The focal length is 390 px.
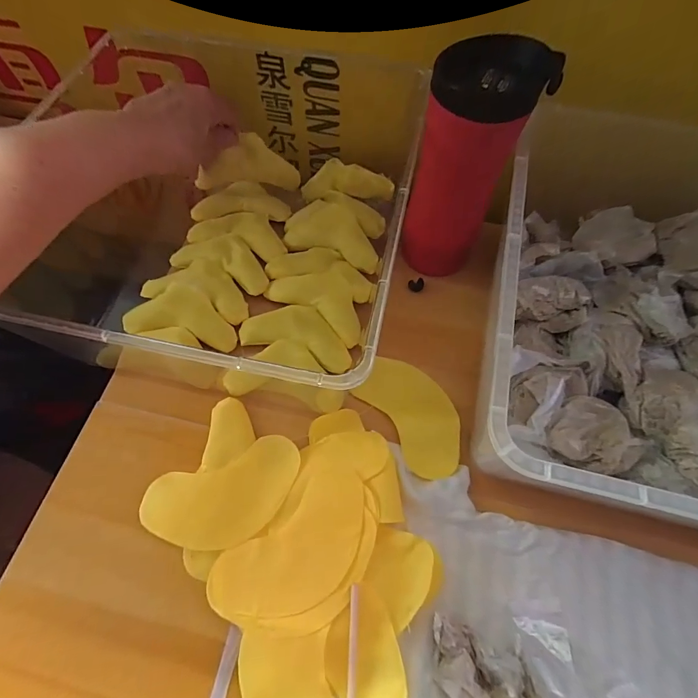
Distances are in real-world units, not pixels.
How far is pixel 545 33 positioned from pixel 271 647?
83.7cm

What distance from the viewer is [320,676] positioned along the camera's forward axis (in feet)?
0.828

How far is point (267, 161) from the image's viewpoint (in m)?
0.408

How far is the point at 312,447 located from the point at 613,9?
2.263 feet

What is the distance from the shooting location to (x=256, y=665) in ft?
0.844

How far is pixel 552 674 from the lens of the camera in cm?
22.7

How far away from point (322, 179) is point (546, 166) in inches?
18.99

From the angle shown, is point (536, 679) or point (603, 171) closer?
point (536, 679)

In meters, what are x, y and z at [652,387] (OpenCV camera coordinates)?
(0.222, 0.028, 0.284)

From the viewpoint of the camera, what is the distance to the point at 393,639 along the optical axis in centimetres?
25.9

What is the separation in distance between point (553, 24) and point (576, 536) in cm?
70.3

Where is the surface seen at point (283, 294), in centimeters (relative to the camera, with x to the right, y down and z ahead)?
(-6.5, -5.5, 38.7)

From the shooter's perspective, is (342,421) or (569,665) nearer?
(569,665)

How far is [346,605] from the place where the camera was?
0.266 meters

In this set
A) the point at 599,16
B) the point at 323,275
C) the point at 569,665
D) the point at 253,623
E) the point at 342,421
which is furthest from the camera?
the point at 599,16

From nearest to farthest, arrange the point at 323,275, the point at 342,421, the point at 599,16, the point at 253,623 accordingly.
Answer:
the point at 253,623, the point at 342,421, the point at 323,275, the point at 599,16

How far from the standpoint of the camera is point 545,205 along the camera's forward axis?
712 millimetres

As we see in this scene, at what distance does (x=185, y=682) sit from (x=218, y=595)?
56 millimetres

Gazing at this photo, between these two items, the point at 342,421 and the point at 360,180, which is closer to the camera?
the point at 342,421

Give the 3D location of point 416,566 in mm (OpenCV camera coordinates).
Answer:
(48, 154, 276)

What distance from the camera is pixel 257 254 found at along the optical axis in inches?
15.82

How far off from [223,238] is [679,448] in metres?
0.421

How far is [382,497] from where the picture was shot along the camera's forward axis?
0.960 ft
